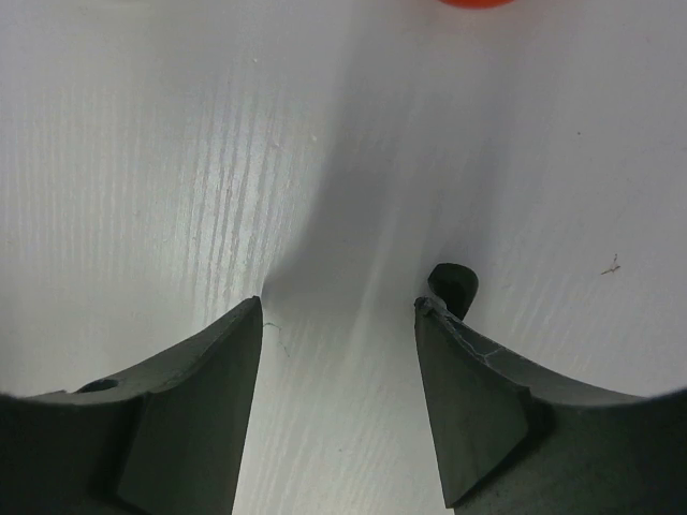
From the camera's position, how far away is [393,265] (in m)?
0.15

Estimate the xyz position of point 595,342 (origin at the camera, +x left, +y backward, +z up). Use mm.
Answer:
(-91, -149, -30)

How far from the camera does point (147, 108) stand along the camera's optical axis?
137 mm

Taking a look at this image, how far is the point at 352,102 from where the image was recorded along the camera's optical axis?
0.13 meters

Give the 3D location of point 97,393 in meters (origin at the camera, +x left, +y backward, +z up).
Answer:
(0.039, -0.066, -0.022)

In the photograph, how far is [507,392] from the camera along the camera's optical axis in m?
0.07

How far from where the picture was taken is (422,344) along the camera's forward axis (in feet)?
0.45

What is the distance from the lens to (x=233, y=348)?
108 mm

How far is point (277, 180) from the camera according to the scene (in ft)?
0.46

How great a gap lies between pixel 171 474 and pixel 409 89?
0.12m

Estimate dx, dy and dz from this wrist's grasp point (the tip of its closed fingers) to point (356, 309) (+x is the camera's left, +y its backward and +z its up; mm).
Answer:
(-7, -4, -2)

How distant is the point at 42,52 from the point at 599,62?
174 mm

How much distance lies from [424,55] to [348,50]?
0.076 feet

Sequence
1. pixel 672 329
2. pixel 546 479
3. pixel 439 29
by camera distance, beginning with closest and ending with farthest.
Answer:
pixel 546 479 < pixel 439 29 < pixel 672 329

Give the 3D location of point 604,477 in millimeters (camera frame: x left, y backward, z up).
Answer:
(-31, -49, -26)

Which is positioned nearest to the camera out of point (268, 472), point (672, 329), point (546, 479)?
point (546, 479)

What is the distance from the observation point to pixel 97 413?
49 mm

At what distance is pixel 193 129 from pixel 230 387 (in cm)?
8.5

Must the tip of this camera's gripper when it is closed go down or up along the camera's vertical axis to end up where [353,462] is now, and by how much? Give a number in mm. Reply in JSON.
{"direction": "down", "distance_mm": 69}

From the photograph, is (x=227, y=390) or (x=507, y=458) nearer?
(x=507, y=458)

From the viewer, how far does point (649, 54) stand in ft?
0.40

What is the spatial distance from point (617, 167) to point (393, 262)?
7.7 centimetres

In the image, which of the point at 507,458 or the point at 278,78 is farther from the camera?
the point at 278,78

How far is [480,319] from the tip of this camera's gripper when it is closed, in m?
0.05

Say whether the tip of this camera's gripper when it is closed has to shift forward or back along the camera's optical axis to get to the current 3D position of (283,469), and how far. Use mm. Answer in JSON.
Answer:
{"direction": "forward", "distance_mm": 30}

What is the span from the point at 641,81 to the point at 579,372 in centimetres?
10.0

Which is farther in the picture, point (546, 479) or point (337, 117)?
point (337, 117)
